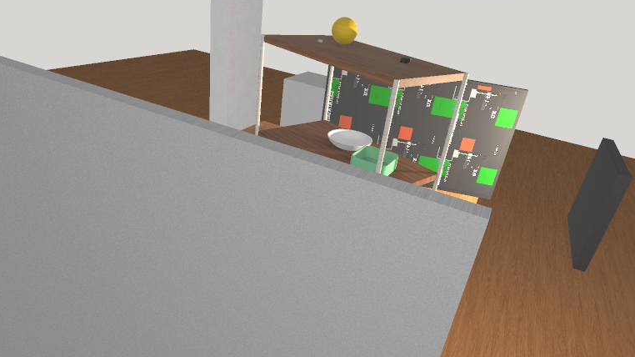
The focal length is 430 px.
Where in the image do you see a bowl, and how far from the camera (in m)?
[349,139], 1.095 m

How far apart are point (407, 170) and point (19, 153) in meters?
0.725

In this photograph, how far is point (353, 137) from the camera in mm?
1099

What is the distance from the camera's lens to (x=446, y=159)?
1241 millimetres

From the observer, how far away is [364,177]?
13.62 inches

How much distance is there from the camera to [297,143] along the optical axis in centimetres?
104.1

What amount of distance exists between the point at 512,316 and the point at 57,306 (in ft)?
6.668

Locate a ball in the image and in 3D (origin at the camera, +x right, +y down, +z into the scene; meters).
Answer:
[344, 30], at (0.062, -0.333, 0.968)

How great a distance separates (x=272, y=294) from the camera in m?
0.435

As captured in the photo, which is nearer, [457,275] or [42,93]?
[457,275]

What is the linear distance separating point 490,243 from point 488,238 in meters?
0.048

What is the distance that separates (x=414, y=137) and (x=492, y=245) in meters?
1.730

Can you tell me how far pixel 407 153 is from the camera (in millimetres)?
1255

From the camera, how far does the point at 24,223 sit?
1.982 ft

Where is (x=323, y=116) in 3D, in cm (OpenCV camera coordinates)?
(1.9, -18.2, 125.9)

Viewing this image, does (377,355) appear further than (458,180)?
No

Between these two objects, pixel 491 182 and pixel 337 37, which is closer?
pixel 337 37

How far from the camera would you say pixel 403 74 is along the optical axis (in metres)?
0.782

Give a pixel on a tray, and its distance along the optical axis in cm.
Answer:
(372, 157), 101.0 cm

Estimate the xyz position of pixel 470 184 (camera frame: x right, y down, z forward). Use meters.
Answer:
(0.455, 0.018, 1.258)
